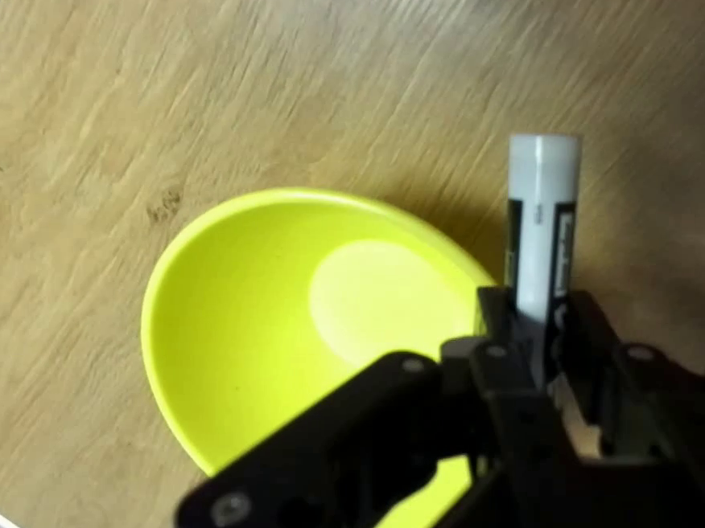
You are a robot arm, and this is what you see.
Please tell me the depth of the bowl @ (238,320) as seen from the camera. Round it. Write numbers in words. twelve inches
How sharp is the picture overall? It is somewhat blurry, with soft edges and little fine detail.
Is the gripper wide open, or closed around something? Closed around something
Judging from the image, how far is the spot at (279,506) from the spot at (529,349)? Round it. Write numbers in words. four inches
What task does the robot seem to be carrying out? It seems to be moving a marker-like object into or out of a bowl.
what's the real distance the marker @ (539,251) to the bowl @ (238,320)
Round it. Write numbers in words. seven inches
